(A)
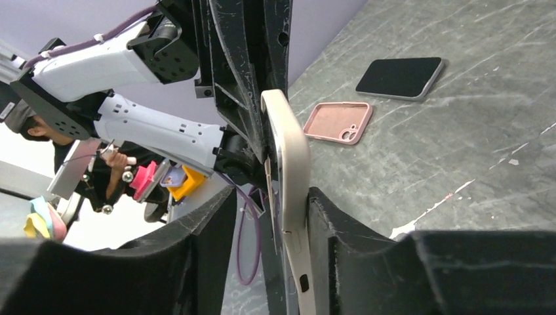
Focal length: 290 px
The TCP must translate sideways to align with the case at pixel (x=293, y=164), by 1 cm right.
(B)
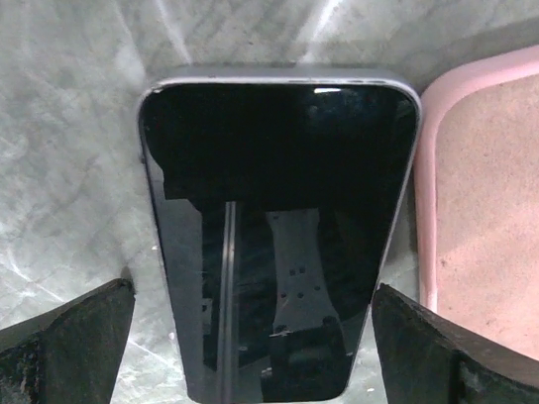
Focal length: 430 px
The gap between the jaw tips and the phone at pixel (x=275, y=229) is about 3 cm.
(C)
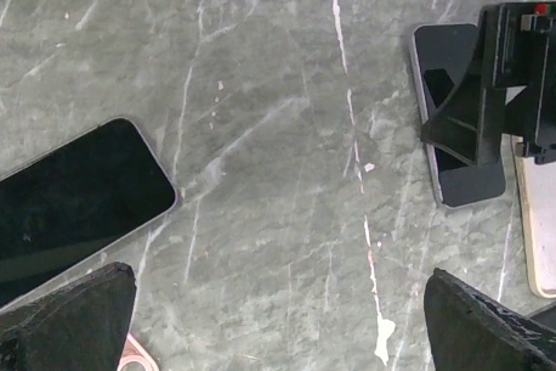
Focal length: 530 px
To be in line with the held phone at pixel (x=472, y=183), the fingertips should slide 15 cm right.
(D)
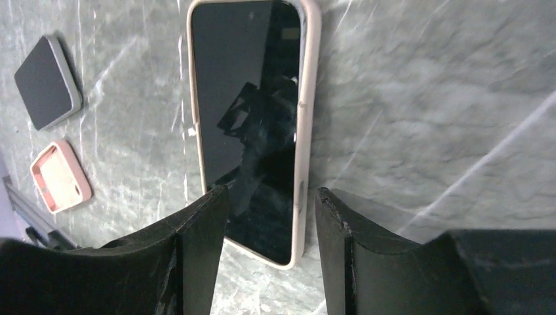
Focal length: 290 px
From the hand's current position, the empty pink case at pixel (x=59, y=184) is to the left.
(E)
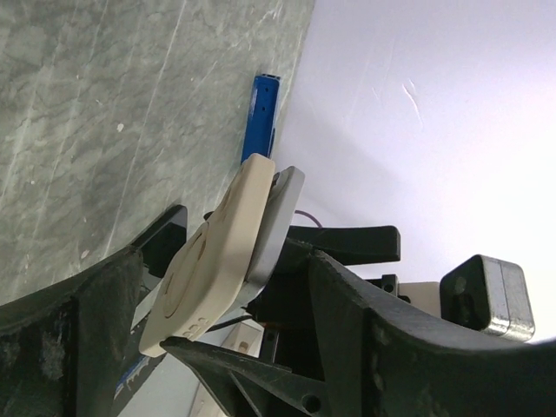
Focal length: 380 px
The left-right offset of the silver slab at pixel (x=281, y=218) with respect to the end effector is 2 cm right.
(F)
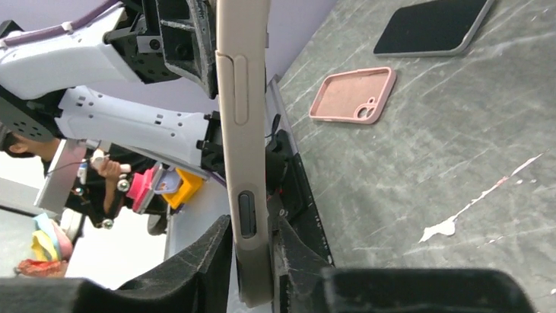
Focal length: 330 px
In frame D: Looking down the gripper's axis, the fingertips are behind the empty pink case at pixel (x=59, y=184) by 13 cm.
